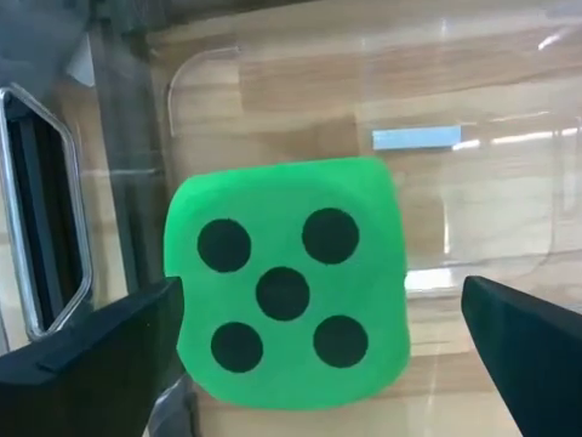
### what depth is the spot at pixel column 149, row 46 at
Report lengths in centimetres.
19.8 centimetres.

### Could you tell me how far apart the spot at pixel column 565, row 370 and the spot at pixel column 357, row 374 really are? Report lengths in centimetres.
6.4 centimetres.

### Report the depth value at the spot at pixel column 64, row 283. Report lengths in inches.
7.8 inches.

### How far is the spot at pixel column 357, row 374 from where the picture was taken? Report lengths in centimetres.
12.4 centimetres.

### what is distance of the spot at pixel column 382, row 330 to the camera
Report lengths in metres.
0.121 metres.

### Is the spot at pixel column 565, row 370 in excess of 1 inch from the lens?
Yes.

